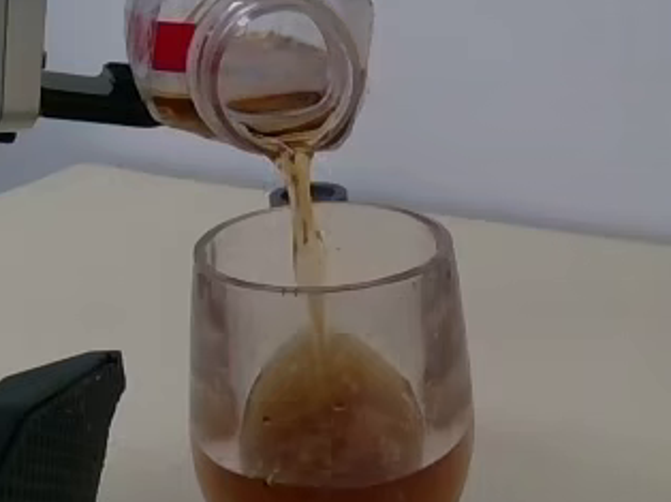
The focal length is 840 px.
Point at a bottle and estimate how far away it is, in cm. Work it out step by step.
Position in the image: (248, 52)
Opposite edges: (127, 28), (365, 82)
Apparent span = √((365 − 127)² + (82 − 28)²) = 244 px
True span ≈ 5.6 cm
Distance from the camera = focal length × true span ÷ apparent span = 840 × 5.6 ÷ 244 = 19.3 cm
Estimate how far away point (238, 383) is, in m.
0.19
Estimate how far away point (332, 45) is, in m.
0.19
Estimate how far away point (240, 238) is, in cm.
20.2
